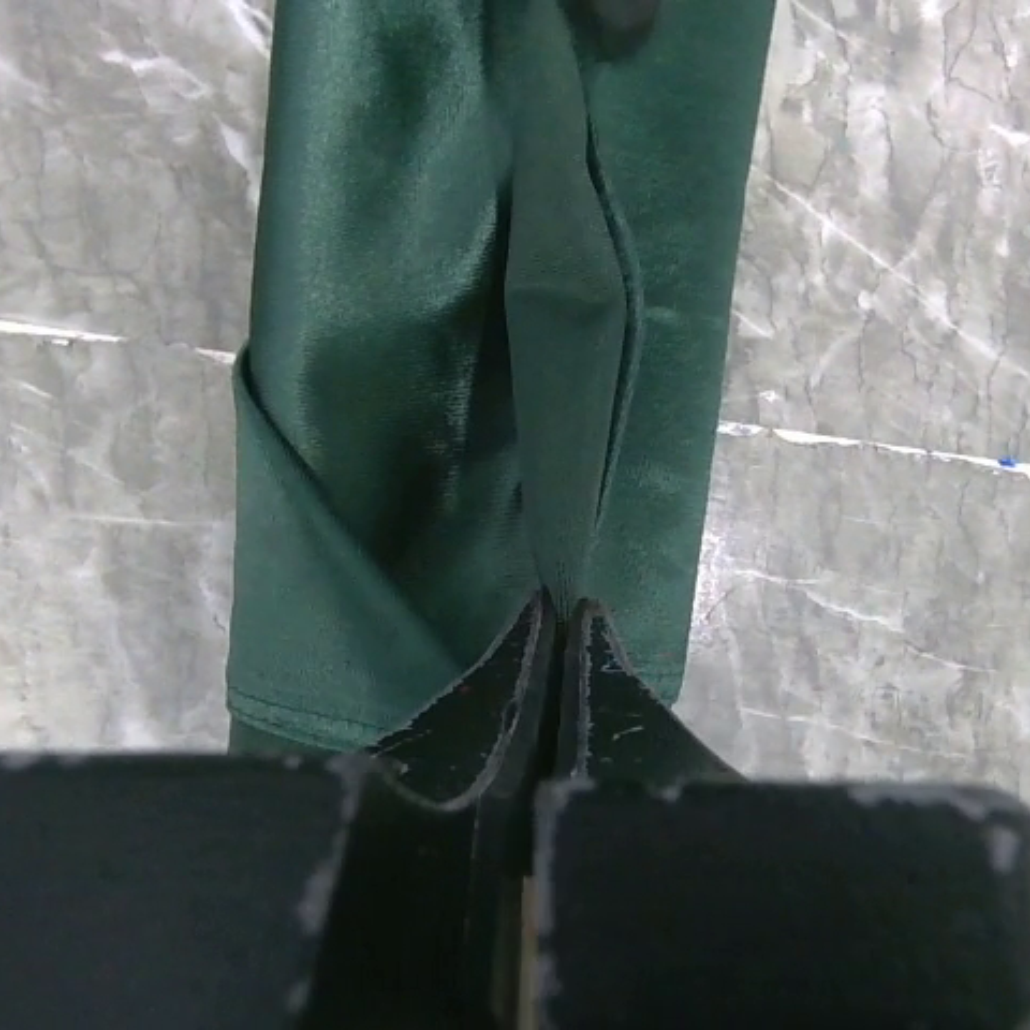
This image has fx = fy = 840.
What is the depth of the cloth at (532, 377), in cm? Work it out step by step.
Actual span ~ 10.0 cm
Endpoints: (244, 345), (718, 399)
Span in the image = sqrt((718 - 244)**2 + (399 - 345)**2) = 477 px
Distance = focal length * actual span / span in the image = 840 * 10.0 / 477 = 17.6 cm
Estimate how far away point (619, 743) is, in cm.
8.4
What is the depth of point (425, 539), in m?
0.179
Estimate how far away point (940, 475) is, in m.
0.203
